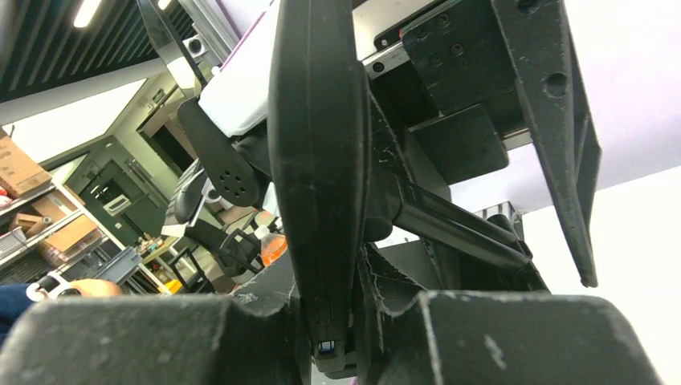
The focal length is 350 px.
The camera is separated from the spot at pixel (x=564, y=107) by 128 millimetres.
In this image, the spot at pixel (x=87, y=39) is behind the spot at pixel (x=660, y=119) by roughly 2656 millimetres.
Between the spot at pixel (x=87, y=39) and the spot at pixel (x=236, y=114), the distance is 3810 millimetres.
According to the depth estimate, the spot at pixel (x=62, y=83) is 3366 millimetres from the camera.
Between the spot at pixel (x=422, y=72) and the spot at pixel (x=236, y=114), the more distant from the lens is the spot at pixel (x=236, y=114).
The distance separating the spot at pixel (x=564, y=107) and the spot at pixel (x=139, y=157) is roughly 5493 millimetres.
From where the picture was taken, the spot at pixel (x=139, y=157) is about 4797 millimetres away.
